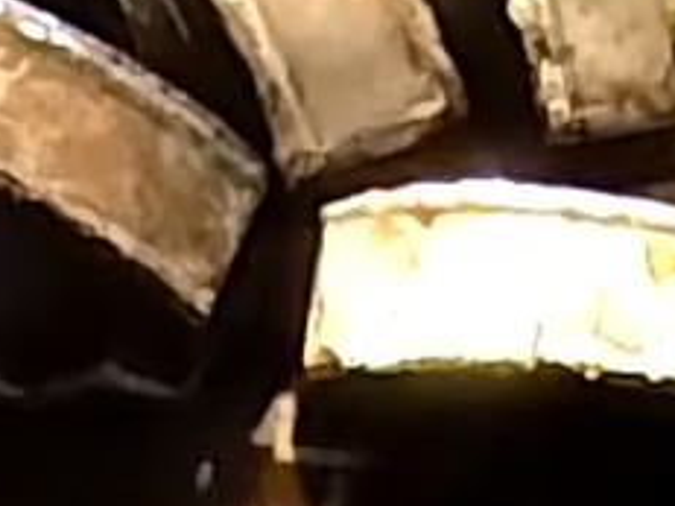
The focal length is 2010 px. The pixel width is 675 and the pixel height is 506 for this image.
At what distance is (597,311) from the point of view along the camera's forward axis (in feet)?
1.83

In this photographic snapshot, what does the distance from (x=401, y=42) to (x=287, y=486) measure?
5.44 inches

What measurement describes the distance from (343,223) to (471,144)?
3.13 inches

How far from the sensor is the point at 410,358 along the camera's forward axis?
1.826ft

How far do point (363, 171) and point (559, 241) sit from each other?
0.07 m

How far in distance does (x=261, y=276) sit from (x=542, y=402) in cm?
9.1

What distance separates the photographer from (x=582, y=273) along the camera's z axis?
56.5 cm

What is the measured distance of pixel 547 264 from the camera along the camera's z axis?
1.862ft

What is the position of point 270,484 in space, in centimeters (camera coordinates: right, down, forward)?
(-2.0, 6.7, 58.9)

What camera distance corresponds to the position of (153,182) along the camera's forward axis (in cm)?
57.4

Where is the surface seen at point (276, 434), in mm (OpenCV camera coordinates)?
(-18, 53, 595)

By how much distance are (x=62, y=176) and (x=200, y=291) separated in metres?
0.05

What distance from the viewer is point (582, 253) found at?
56.9 cm

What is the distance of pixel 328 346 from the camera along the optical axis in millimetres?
559

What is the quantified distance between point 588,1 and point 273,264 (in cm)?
12.9

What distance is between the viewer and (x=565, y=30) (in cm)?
61.9

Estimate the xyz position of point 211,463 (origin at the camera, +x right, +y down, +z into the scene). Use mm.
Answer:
(-37, 62, 591)

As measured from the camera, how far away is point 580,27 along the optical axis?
62.2 cm
